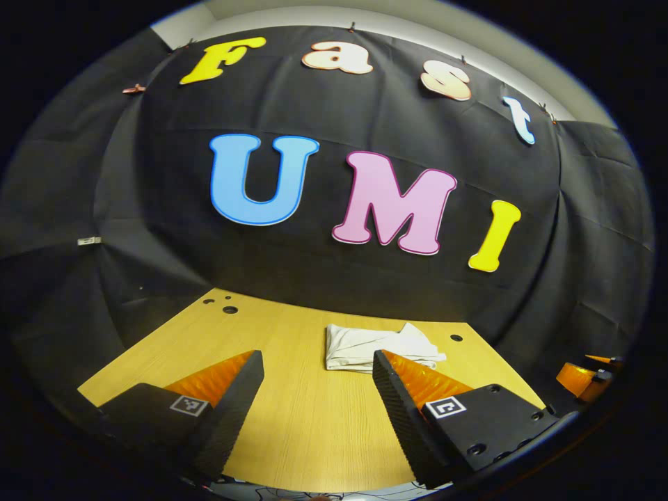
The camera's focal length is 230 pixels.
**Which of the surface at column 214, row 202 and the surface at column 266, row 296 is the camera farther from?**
surface at column 266, row 296

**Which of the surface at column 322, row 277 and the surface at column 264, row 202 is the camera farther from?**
surface at column 322, row 277

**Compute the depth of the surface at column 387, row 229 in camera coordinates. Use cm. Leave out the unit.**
65.5

